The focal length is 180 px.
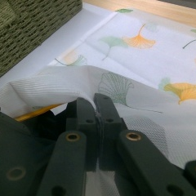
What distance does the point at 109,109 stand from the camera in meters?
0.093

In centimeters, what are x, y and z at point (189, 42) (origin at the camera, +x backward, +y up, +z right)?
(-30.0, 8.8, 14.4)

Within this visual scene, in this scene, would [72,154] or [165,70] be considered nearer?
[72,154]

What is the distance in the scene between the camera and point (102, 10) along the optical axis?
14.85 inches

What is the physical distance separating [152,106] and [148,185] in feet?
0.629

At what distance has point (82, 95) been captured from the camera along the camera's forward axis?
0.387 feet

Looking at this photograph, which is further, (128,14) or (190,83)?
(128,14)

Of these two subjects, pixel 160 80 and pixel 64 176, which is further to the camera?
pixel 160 80

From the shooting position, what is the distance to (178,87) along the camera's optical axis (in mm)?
258

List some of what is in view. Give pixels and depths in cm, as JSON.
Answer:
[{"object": "cloth", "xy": [166, 90], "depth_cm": 25.6}]

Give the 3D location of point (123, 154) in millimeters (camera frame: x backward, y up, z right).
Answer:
(-68, -21, 9)

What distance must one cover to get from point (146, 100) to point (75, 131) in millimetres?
174

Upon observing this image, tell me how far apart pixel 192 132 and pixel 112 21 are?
24.6 cm

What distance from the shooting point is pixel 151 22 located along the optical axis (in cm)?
33.7

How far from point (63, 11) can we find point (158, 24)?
0.184 metres

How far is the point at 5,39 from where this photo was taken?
28.3 cm

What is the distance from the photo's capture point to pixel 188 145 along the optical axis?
206 millimetres

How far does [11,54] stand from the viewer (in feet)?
0.997
